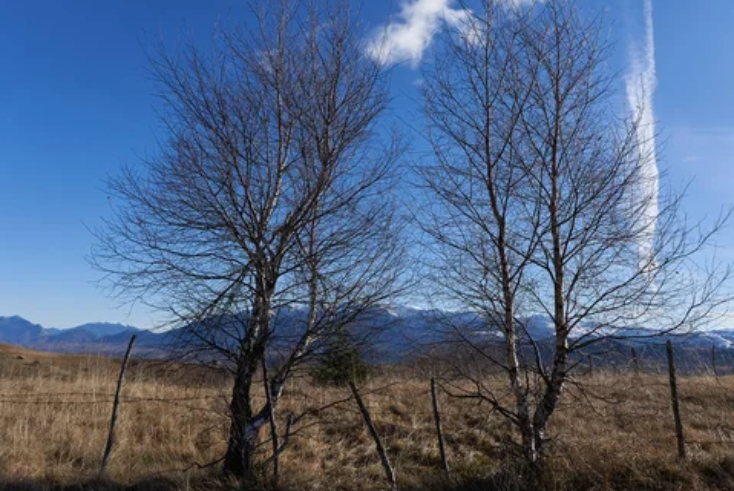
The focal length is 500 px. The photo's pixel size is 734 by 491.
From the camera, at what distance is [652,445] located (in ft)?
28.4

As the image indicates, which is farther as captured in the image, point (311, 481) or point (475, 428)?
point (475, 428)

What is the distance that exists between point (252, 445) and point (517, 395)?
3.71m

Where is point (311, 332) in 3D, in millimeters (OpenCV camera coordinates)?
(-778, 1235, 7176)

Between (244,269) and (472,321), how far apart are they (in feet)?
11.0

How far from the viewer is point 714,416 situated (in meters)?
11.8

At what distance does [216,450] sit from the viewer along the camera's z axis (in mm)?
9253

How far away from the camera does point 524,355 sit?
23.5ft

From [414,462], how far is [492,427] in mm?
2508

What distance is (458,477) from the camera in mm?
7161

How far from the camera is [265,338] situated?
22.9ft

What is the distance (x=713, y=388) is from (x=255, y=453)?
14.3 meters

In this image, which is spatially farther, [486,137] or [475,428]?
[475,428]

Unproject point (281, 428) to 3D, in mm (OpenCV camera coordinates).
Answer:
(-1715, 3684, 10167)

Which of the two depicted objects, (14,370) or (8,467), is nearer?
(8,467)

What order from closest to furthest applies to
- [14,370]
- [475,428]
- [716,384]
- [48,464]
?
[48,464], [475,428], [716,384], [14,370]

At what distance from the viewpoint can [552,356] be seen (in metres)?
6.81

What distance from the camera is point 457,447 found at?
9743 mm

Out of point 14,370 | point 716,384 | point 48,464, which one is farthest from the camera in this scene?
point 14,370

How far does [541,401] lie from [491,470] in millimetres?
1521

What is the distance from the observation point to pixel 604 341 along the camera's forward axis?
6568 mm

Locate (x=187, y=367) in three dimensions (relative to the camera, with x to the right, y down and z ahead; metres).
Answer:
(-2.60, 1.77, 7.40)

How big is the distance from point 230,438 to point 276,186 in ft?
11.8
